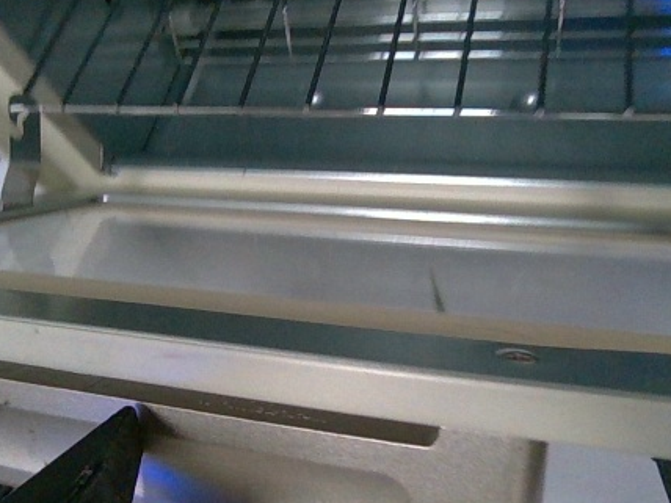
How much distance separates the camera from the bar handle seen at x=228, y=475, in cm?
9.6 cm
How much distance separates the camera from the spot at x=582, y=196, in cm?
21.5 cm
How much distance separates the camera from the spot at x=104, y=8, in cm?
25.6 cm
How much distance separates the camera from the spot at x=177, y=492, in cm?
9.8 cm
